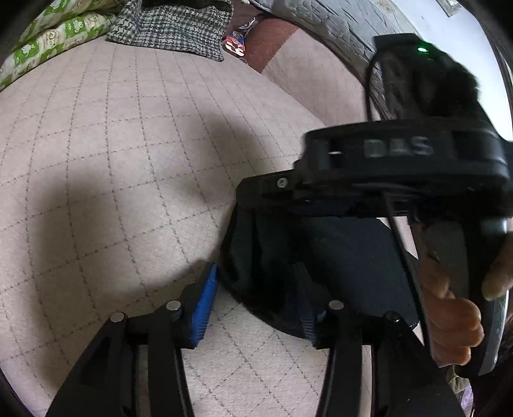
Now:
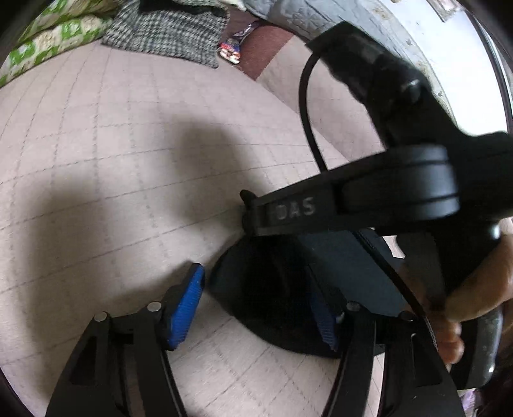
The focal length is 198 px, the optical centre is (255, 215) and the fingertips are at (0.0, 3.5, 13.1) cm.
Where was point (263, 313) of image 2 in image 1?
[269, 300]
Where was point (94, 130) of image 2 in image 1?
[105, 125]
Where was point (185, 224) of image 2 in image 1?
[198, 211]
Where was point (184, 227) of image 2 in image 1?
[197, 215]
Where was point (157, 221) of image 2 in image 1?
[170, 209]
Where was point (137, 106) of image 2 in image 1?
[146, 101]
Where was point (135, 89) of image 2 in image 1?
[143, 83]
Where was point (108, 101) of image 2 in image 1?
[117, 96]
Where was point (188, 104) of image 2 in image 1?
[197, 97]
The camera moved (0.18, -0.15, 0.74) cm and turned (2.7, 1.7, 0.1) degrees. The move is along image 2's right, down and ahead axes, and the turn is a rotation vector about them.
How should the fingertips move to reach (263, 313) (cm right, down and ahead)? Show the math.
In image 1: (269, 300)
Lens distortion: small
Without the rotation = (269, 300) rotated by (-2.7, -1.7, -0.1) degrees = (264, 311)
Parallax in y = 311 − 313 = -2 px, too small to triangulate
Depth by eye ≈ 12.9 cm
Right of the camera ≈ 0.6 cm
Down from the camera ≈ 7.0 cm
Offset = (right, down, depth) − fingertips = (0.6, 7.0, 12.9) − (0.0, 3.5, 13.1) = (0.6, 3.5, -0.2) cm
Between the fingers? no
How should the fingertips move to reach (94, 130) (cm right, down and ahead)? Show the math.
In image 1: (105, 125)
Lens distortion: too large to triangulate
Depth by eye ≈ 11.1 cm
Right of the camera ≈ -13.2 cm
Down from the camera ≈ -7.0 cm
Offset = (right, down, depth) − fingertips = (-13.2, -7.0, 11.1) − (0.0, 3.5, 13.1) = (-13.2, -10.5, -2.0) cm
Between the fingers? no
